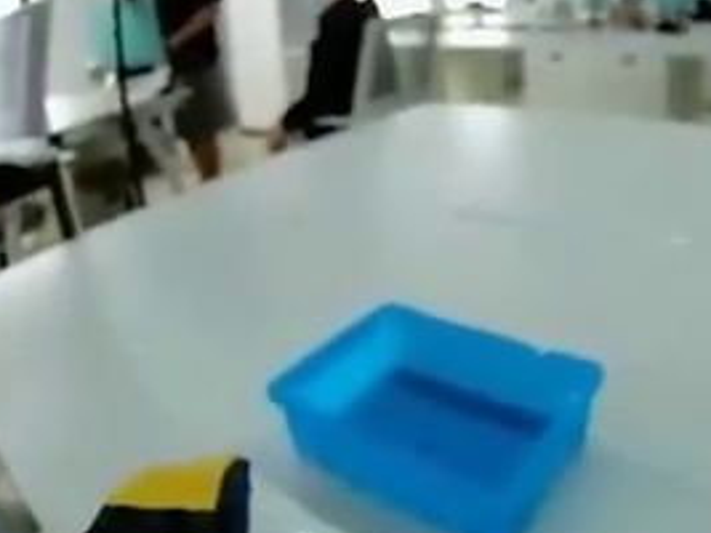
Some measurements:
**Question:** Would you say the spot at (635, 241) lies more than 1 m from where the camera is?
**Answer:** no

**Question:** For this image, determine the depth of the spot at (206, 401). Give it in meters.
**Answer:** 0.424 m

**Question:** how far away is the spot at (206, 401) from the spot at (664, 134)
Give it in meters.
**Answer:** 0.905 m

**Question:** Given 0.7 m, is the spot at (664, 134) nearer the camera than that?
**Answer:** no

